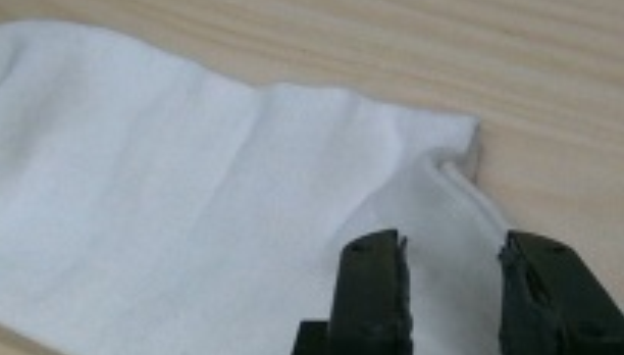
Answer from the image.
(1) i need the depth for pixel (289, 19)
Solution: 0.193 m
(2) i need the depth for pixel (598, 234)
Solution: 0.136 m
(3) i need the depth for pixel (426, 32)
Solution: 0.179 m
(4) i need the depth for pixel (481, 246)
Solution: 0.112 m
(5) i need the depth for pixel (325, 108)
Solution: 0.165 m
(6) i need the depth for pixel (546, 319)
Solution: 0.073 m
